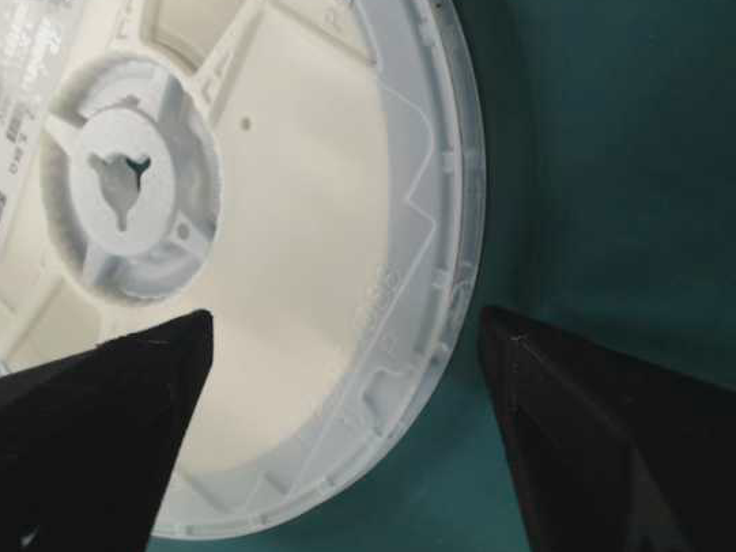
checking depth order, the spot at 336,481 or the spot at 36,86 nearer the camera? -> The spot at 336,481 is closest.
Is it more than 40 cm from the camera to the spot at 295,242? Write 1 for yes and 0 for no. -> 0
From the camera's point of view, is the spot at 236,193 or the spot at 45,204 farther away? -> The spot at 45,204 is further.
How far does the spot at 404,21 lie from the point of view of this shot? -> It's roughly 16.3 cm from the lens.
